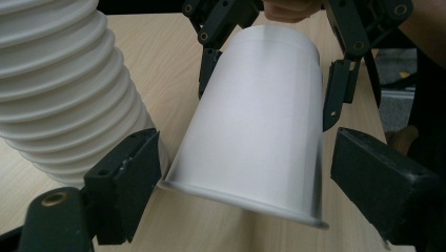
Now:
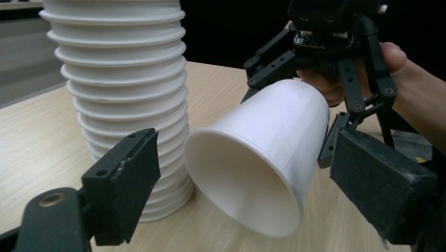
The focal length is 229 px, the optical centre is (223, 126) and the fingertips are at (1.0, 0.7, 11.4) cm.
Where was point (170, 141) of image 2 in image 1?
[123, 119]
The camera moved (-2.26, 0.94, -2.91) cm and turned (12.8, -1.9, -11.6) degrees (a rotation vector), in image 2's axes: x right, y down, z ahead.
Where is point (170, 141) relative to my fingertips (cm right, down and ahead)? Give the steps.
Same point in image 1: (123, 119)
Lens distortion: small
Corrected for the turn = (123, 119) rotated by (-12.8, 1.9, 11.6) degrees = (129, 151)
Shift in x = 129 − 170 = -41 px
Pixels from centre = 129 − 223 = -94 px
Depth = (focal length × move right − pixels from centre × move ahead) ÷ shift = (229 × (-2.26) − (-94) × (-2.91)) ÷ (-41) = (-517.54 − 273.54) ÷ (-41) = -791.08 ÷ (-41) = 19.3 cm
Right of the camera = (x − centre x) × depth ÷ focal length = (170 − 223) × 19.3 ÷ 229 = -4.5 cm
Down from the camera = (y − centre y) × depth ÷ focal length = (141 − 126) × 19.3 ÷ 229 = 1.3 cm
From the fingertips = (right, down, depth) − fingertips = (-4.5, 1.3, 19.3) − (1.0, 0.7, 11.4) = (-5.5, 0.6, 7.9) cm
Would closing now pinch that exact spot? no
